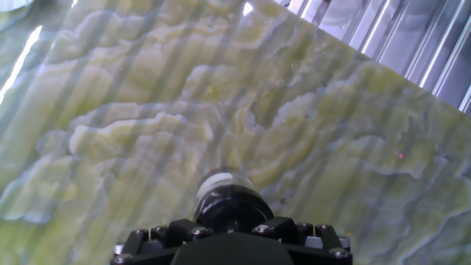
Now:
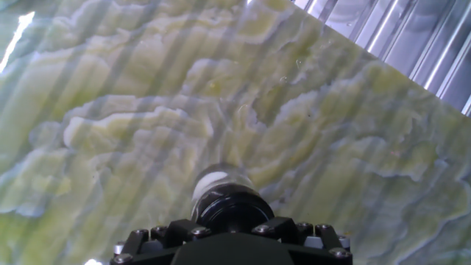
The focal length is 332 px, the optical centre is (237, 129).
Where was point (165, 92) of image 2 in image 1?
[166, 98]
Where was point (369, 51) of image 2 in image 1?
[363, 52]
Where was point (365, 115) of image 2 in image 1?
[362, 115]
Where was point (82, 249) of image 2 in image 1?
[88, 254]
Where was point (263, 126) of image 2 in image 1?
[261, 128]
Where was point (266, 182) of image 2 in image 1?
[266, 183]
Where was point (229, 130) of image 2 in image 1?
[229, 133]
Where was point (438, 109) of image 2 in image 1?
[434, 106]
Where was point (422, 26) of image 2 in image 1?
[415, 26]
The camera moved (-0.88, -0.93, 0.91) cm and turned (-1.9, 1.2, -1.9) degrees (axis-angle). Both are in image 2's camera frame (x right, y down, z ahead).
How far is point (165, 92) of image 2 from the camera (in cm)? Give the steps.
Same point in image 1: (166, 98)
Lens distortion: small
With the camera's turn undone = (166, 98) rotated by (1.9, -1.2, 1.9) degrees = (160, 84)
Disparity in y = 84 − 92 = -8 px, too small to triangulate
Depth ≈ 34.4 cm
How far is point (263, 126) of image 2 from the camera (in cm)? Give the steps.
Same point in image 1: (261, 128)
Lens distortion: small
With the camera's turn undone = (261, 128) rotated by (1.9, -1.2, 1.9) degrees = (254, 118)
Disparity in x = 254 − 263 = -9 px, too small to triangulate
Depth ≈ 36.0 cm
